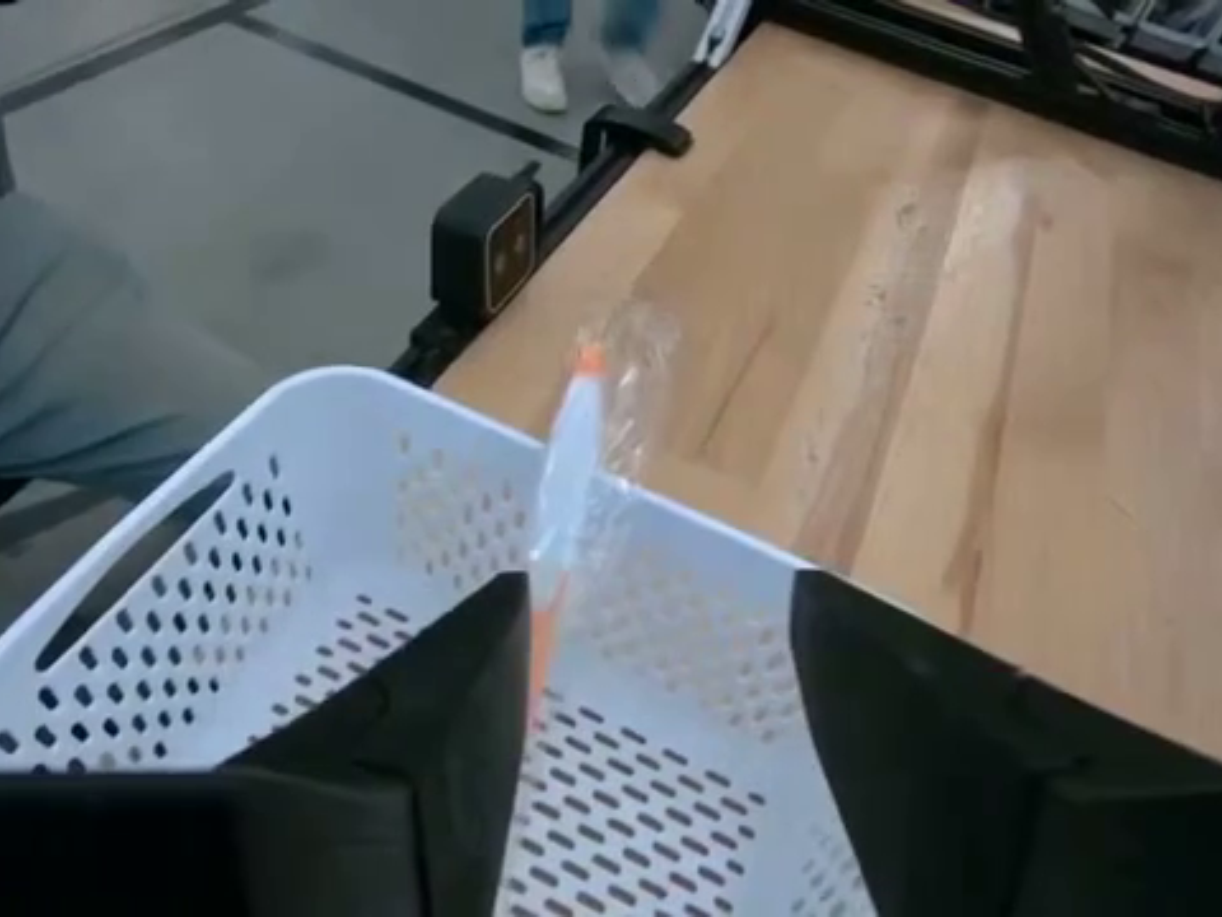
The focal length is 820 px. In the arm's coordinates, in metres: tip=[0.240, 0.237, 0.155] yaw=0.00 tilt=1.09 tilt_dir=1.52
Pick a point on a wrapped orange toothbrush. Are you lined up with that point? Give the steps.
Wrapped orange toothbrush: at (571, 497)
Where the gripper would land if it went straight down: (564, 910)
Offset right in the picture ≈ -0.006 m
Offset up in the picture ≈ 0.071 m
Picture right, in the arm's axes = (cos(yaw), sin(yaw)) = (cos(0.00), sin(0.00)) = (1.000, 0.000)
Picture up, in the arm's axes = (-sin(yaw), cos(yaw)) = (0.000, 1.000)
Move = offset right × picture right + offset up × picture up = -0.006 × (1.000, 0.000) + 0.071 × (0.000, 1.000) = (-0.006, 0.071) m
New position = tip + move = (0.240, 0.237) + (-0.006, 0.071) = (0.234, 0.308) m
Distance to move = √((-0.006)² + 0.071²) = 0.071 m
Lined up (within 0.02 m)? 0.071 ≥ 0.02, so no
